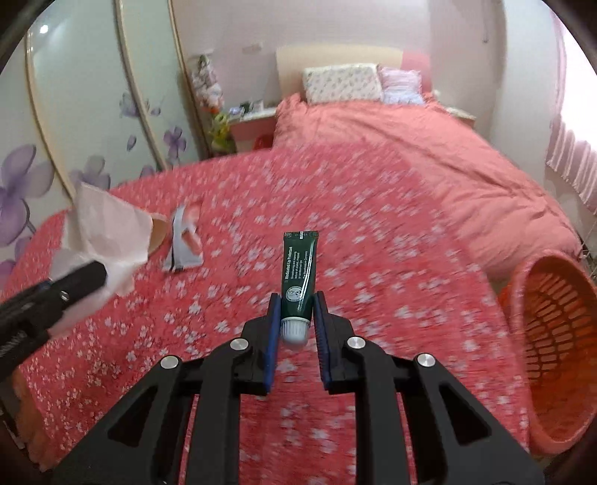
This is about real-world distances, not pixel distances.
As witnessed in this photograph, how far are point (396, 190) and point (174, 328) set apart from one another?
298 millimetres

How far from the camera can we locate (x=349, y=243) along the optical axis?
0.222 m

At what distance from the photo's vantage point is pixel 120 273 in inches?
4.62

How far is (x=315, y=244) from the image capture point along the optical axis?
0.137 meters

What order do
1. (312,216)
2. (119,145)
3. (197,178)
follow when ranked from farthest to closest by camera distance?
(119,145)
(197,178)
(312,216)

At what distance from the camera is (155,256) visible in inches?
9.47

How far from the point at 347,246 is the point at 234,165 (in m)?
0.265

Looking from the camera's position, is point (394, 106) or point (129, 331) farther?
point (394, 106)

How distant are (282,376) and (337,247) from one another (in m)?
0.129

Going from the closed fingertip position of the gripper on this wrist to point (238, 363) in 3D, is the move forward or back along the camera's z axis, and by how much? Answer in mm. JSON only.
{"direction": "back", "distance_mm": 60}

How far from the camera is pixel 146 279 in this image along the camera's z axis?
0.712 ft

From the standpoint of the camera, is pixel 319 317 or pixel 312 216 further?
pixel 312 216

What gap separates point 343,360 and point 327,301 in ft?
0.357

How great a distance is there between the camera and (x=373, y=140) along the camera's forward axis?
104.1 cm

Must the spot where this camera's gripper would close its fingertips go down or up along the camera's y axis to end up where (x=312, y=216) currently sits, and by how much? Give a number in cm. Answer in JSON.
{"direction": "up", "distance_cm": 6.7}

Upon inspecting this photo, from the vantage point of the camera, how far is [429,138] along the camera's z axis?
105.5cm

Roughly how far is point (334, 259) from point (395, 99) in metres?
2.006

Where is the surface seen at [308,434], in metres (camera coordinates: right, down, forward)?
(0.007, 0.122, 0.110)

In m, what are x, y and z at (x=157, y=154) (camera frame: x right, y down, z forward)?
(-1.017, -0.643, 1.348)

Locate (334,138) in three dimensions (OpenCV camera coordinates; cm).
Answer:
(18.5, -52.7, 107.2)

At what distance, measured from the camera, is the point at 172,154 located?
1.547 meters

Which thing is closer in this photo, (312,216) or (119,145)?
(312,216)

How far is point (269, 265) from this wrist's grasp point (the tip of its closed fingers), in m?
0.090

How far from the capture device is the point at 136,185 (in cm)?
41.2

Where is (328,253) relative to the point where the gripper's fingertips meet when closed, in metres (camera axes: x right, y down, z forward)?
(0.028, -0.027, 0.086)

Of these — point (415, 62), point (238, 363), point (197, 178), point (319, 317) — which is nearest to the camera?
point (238, 363)

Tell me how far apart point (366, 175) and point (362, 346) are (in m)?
0.279
